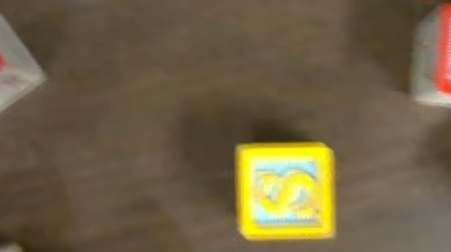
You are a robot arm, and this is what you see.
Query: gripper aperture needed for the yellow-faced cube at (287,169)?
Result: 3.1 cm
